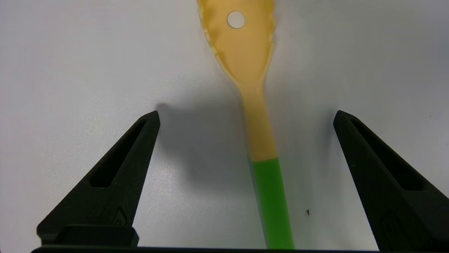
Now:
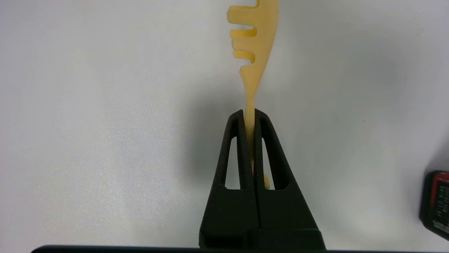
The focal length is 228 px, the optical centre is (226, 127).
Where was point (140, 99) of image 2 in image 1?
[168, 82]
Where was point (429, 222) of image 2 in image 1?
out of view
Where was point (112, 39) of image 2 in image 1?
[137, 11]
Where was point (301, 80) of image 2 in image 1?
[356, 65]
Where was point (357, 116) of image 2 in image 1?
[421, 109]
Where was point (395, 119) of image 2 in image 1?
out of view
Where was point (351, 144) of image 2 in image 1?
[409, 143]
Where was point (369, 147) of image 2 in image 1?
[432, 146]
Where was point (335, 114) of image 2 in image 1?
[394, 106]
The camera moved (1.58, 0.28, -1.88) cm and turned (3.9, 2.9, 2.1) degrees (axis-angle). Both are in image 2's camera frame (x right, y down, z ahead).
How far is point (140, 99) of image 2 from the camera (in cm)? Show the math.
Match in image 1: (168, 82)
Lens distortion: small
Corrected for the turn = (168, 82) rotated by (-3.9, -2.9, -2.1) degrees = (155, 100)
Shift in x = 155 - 140 = 15 px
Pixels from centre = 155 - 226 = -71 px
Depth = (focal length × move right - pixels from centre × move ahead) / shift = (228 × 1.58 - (-71) × (-1.88)) / 15 = (360.24 - 133.48) / 15 = 226.76 / 15 = 15.1 cm
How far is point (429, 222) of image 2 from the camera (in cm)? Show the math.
Match in image 1: out of view, so can't triangulate
Depth by eye ≈ 15.1 cm
